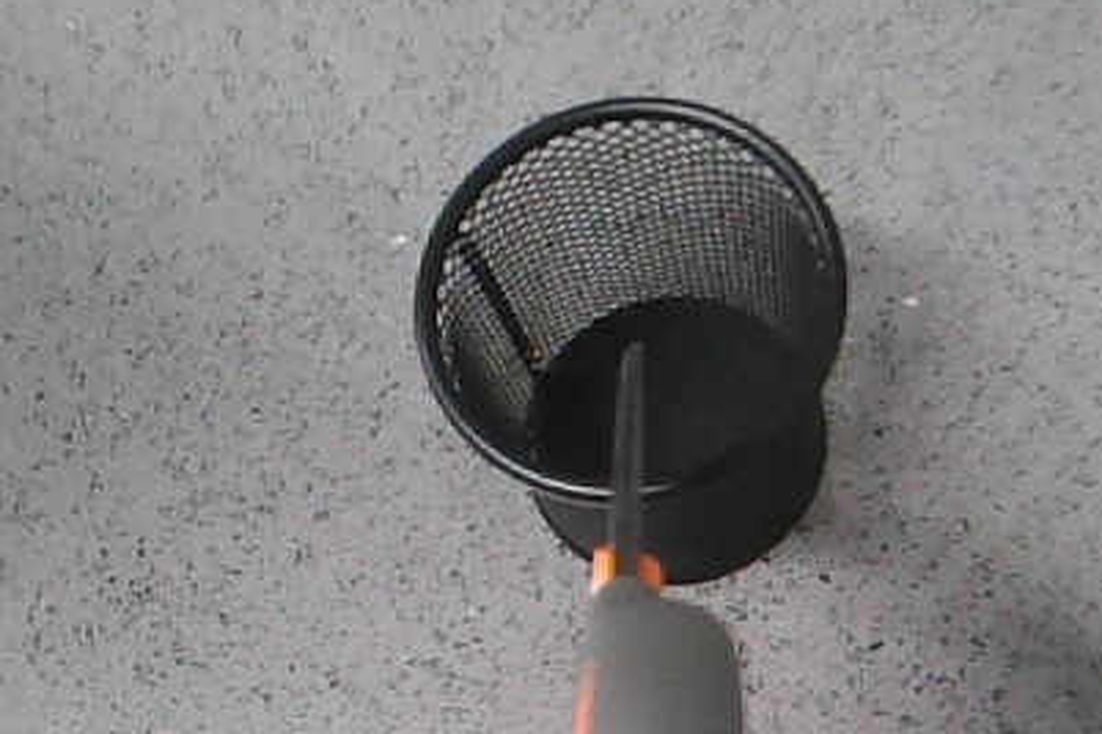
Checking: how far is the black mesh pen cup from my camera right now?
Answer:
33.1 cm
